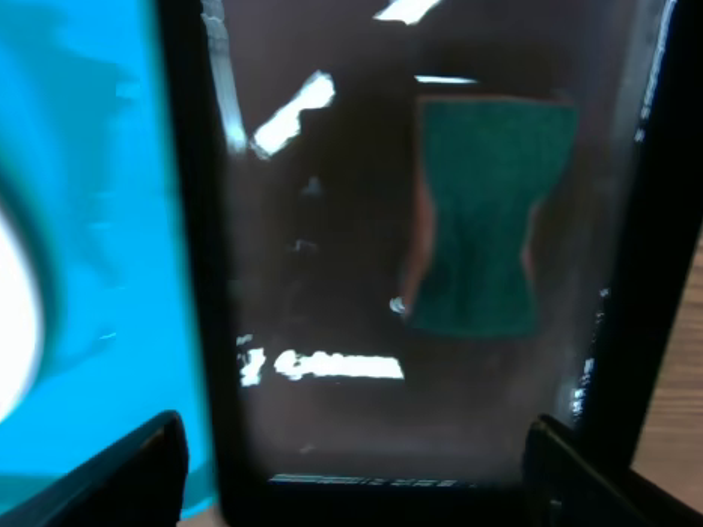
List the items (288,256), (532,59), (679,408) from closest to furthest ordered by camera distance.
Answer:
(532,59) < (288,256) < (679,408)

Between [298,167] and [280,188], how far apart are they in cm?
1.2

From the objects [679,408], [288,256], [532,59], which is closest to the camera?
[532,59]

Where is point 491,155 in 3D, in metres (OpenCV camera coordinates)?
(0.051, -0.039, 0.176)

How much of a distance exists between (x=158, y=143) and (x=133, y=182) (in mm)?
21

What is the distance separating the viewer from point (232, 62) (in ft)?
0.615

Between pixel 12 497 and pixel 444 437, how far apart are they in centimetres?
24.9

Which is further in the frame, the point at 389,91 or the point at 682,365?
the point at 682,365

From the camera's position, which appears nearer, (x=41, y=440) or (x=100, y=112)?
(x=100, y=112)

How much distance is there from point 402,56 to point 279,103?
0.168 feet

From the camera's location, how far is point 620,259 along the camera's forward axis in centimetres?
21.2

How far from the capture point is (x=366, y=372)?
0.244m

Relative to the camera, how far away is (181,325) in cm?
23.5

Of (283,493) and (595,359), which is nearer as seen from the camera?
(595,359)

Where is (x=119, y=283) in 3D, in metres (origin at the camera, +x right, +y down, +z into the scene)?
(-0.108, 0.009, 0.227)

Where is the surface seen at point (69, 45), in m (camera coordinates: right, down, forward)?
(-0.108, -0.084, 0.186)

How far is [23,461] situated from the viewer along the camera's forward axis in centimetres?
27.2

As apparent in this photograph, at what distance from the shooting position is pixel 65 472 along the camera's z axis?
10.83 inches

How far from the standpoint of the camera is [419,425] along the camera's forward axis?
257mm

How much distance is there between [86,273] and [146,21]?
11.4 centimetres

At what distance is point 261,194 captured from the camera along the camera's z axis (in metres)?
0.209

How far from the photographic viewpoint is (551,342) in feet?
0.769

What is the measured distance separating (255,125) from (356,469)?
0.189m
